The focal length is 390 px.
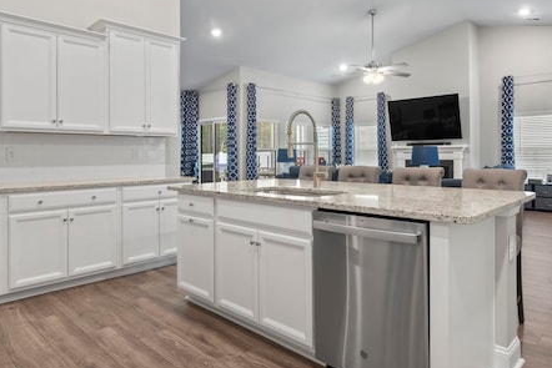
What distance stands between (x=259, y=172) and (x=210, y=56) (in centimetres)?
291

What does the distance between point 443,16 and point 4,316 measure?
7.83 meters

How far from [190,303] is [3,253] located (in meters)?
1.44

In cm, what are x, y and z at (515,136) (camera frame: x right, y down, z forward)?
(498, -98, 756)

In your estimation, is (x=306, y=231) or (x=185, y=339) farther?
(x=185, y=339)

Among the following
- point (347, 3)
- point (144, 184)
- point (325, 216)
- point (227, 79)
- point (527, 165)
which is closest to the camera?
point (325, 216)

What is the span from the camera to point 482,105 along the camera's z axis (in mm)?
7968

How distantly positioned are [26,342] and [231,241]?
1350 millimetres

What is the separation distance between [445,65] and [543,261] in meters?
5.38

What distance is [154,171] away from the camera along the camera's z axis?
15.0 feet

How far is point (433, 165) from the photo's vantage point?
7.41 metres

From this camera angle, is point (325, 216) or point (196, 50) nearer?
point (325, 216)

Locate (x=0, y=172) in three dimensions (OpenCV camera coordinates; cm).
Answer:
(-235, -11, 360)

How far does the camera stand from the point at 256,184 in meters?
3.14

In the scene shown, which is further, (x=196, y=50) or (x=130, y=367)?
(x=196, y=50)

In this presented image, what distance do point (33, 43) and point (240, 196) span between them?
2.44 m

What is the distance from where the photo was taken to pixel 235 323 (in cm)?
271

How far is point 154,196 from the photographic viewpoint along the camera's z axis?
13.0 feet

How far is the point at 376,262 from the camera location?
1.74 metres

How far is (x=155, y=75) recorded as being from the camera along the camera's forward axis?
13.6ft

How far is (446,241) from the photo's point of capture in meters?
1.51

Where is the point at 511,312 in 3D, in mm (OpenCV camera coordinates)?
(1256, 683, 2011)

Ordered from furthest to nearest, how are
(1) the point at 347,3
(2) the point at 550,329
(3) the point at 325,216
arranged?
(1) the point at 347,3 → (2) the point at 550,329 → (3) the point at 325,216
